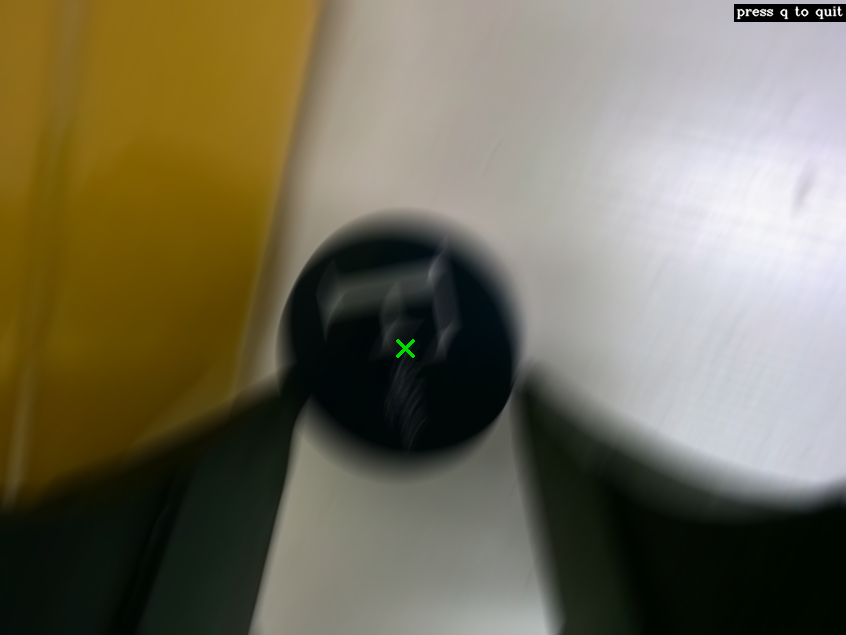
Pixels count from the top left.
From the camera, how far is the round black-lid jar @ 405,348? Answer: 13 centimetres.
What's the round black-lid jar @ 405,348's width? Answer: 6 centimetres.
